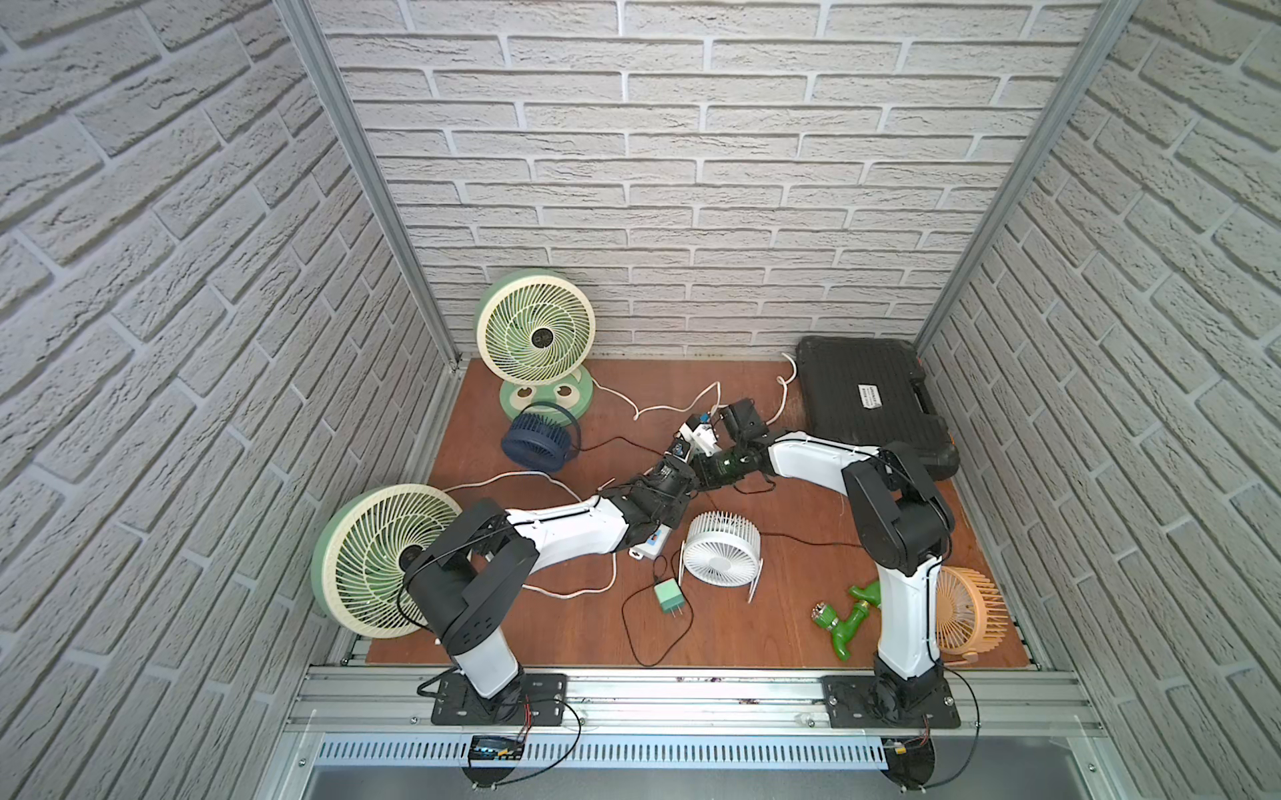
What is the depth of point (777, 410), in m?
1.113
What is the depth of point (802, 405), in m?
1.138
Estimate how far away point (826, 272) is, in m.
1.075
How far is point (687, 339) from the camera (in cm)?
122.3
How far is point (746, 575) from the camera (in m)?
0.816
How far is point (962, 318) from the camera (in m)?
1.082
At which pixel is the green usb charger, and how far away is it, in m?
(669, 589), 0.850 m
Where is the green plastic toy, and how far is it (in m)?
(869, 596), 0.848 m
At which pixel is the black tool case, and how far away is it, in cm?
(867, 391), 106.6 cm
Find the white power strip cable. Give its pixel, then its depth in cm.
(782, 382), 112.8 cm
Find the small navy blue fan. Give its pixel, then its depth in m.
(531, 442), 0.922 m
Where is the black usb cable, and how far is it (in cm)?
(654, 585), 85.0 cm
